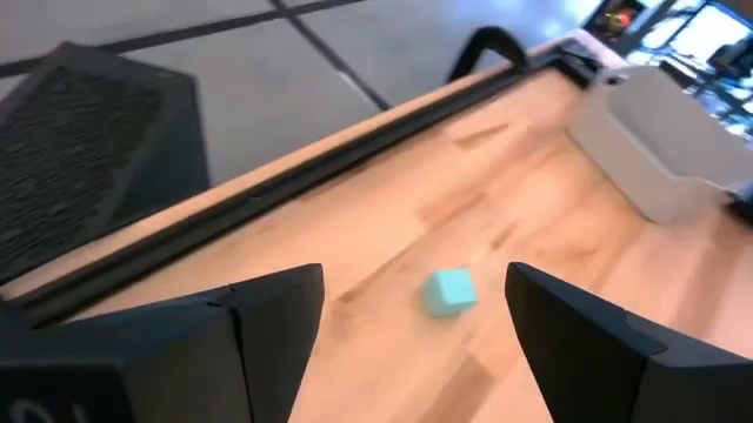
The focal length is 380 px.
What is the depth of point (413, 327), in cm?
30.5
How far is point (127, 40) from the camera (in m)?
1.540
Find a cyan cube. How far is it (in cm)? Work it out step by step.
Pixel: (451, 297)
Edge pixels: (425, 296), (474, 288)
Size in pixels = sqrt((474 - 425)^2 + (296 - 288)^2) = 50 px
True size ≈ 4.0 cm
Depth = focal length * true size / size in pixels = 380 * 4.0 / 50 = 30.4 cm
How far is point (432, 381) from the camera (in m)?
0.285
